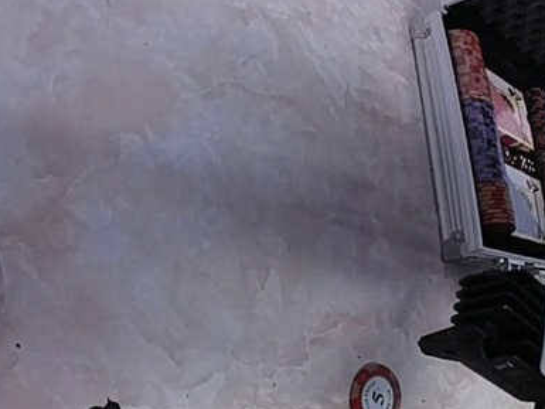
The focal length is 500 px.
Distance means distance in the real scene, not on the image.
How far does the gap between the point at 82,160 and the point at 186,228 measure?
56mm

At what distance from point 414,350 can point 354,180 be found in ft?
0.372

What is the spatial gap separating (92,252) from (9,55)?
94 mm

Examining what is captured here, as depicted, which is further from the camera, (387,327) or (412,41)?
(412,41)

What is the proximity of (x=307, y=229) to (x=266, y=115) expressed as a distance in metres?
0.067

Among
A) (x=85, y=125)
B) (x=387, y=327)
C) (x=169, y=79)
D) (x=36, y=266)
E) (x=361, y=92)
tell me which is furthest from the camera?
(x=361, y=92)

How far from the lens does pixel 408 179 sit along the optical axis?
0.339m

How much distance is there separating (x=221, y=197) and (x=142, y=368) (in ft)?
0.298

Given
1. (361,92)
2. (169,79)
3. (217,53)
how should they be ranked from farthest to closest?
(361,92)
(217,53)
(169,79)

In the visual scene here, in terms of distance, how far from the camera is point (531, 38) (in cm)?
41.9

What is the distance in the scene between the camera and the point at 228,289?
0.232m

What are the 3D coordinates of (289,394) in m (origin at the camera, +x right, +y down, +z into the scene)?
(0.007, 0.093, 0.234)

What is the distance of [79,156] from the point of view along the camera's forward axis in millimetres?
205

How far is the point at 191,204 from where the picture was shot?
0.233 metres

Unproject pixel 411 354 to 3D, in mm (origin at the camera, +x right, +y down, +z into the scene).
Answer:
(84, 94, 292)

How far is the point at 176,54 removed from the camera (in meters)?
0.249

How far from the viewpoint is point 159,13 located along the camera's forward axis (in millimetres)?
250

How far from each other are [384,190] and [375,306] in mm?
78

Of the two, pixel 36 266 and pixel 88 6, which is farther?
pixel 88 6

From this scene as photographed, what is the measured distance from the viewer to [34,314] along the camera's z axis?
177 millimetres

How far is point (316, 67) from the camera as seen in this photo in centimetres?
31.2

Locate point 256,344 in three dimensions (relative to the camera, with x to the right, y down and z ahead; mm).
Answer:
(-8, 67, 233)

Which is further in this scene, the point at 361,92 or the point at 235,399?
the point at 361,92
